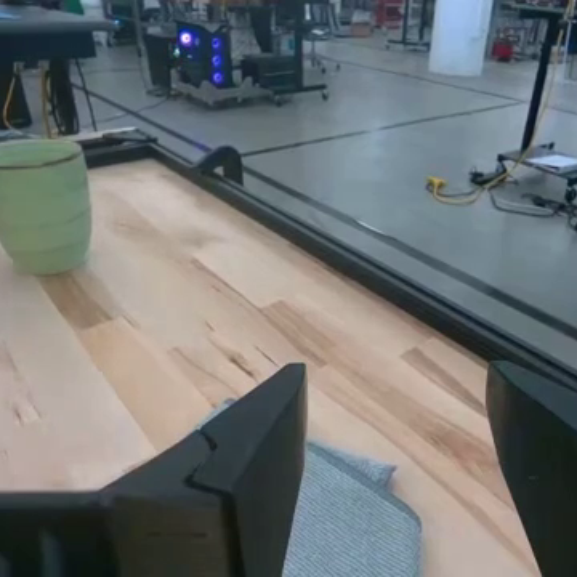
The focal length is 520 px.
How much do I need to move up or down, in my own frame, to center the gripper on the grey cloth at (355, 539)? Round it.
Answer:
Target offset 0.14 metres down.
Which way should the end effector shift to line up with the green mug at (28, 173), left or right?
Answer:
Left, as far as I can tell.
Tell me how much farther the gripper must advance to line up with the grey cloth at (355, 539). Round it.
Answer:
Around 0.09 metres to go.
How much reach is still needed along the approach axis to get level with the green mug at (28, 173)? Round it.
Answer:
Still 0.32 metres.
